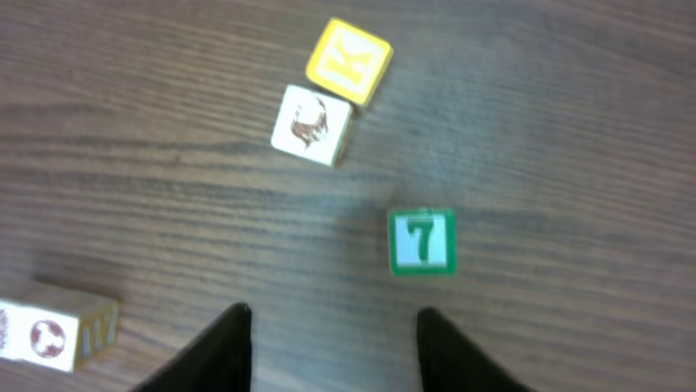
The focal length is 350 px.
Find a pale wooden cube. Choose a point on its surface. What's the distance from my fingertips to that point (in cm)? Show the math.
Where the fingertips would meet: at (343, 323), depth ≈ 9.5 cm
Pale wooden cube: at (310, 132), depth ≈ 16.0 cm
Forward = object depth - fingertip depth = 16.0 - 9.5 = 6.5 cm
Right of the fingertips ≈ -1.5 cm
Down from the fingertips ≈ -6.3 cm
Total distance = sqrt(forward^2 + right^2 + down^2) = sqrt(6.5^2 + (-1.5)^2 + (-6.3)^2) = 9.2 cm
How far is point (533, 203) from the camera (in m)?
0.18
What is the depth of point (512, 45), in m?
0.18
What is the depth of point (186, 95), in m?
0.20
